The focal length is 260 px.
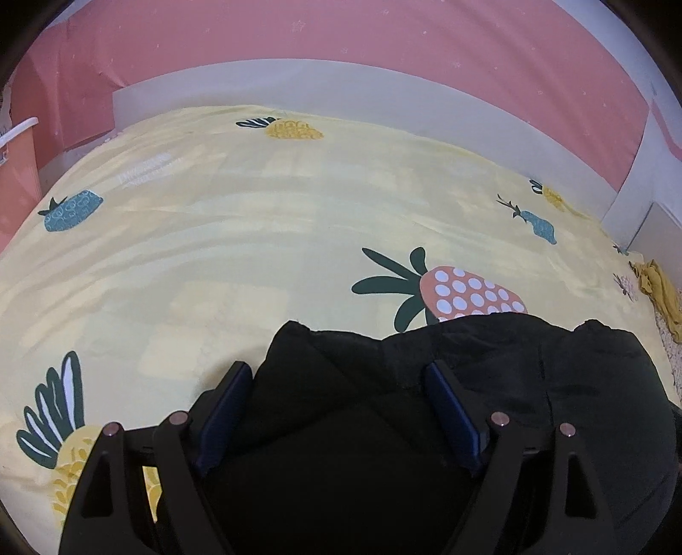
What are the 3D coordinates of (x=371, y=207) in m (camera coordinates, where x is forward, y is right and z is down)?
(0.305, 0.042, -0.104)

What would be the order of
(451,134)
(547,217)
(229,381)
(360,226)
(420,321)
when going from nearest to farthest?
(229,381), (420,321), (360,226), (547,217), (451,134)

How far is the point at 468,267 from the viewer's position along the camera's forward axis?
26.7cm

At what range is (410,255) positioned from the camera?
0.258 meters

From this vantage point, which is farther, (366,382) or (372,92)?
(372,92)

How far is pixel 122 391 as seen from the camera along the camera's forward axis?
0.115 meters

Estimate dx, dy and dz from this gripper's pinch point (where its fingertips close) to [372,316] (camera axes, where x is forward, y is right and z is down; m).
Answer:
(0.068, 0.027, -0.017)

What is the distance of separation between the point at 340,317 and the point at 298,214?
132 mm

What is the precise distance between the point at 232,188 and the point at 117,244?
0.152 m

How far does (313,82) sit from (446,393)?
636 millimetres

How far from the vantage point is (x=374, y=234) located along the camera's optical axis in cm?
26.9

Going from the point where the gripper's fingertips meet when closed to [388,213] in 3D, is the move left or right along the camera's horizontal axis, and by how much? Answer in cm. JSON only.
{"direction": "right", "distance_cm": 6.3}

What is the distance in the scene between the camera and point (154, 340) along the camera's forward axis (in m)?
0.144

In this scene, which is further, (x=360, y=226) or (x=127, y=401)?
(x=360, y=226)

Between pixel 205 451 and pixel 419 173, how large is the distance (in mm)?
473

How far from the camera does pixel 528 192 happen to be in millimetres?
505

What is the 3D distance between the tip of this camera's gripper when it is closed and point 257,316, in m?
0.075

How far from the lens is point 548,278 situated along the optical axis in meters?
0.297

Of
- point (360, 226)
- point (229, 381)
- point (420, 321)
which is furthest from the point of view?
point (360, 226)

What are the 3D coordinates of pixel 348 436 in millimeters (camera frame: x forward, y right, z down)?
(100, 5, 61)

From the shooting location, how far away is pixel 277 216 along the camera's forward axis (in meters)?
0.257

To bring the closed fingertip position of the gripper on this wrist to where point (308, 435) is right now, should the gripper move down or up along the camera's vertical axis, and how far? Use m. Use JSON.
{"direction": "down", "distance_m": 0.027}

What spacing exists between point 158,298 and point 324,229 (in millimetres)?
168

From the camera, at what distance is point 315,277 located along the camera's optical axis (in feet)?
0.698

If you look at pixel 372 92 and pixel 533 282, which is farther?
pixel 372 92

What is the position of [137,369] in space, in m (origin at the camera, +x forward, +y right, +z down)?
(0.127, -0.128, 0.049)

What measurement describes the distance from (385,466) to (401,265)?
191mm
